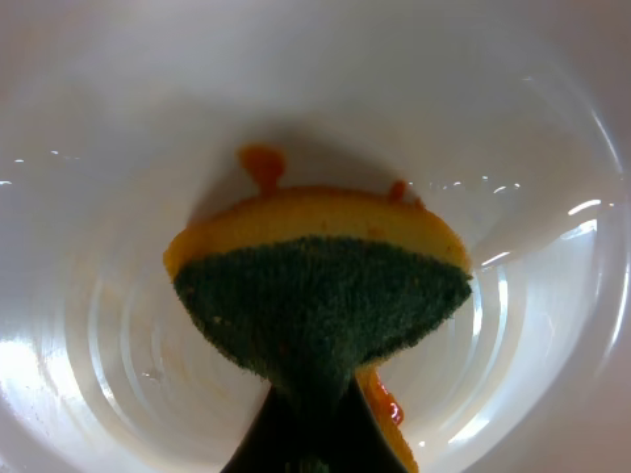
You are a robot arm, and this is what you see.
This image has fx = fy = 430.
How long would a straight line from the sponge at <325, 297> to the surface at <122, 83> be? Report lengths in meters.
Roughly 0.053 meters.
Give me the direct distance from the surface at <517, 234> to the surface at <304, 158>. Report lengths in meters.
roughly 0.055 meters
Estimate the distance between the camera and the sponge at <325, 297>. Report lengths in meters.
0.071 meters.
